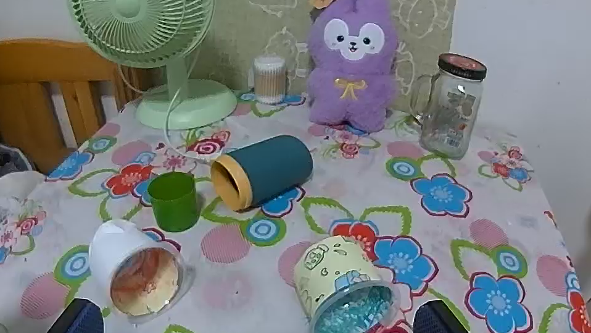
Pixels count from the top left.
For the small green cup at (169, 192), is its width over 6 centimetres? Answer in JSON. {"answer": false}
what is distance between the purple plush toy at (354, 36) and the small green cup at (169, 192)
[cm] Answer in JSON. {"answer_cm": 35}
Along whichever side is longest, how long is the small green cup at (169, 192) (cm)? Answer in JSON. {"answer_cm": 7}
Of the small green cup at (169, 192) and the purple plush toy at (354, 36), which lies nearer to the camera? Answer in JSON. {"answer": "small green cup"}
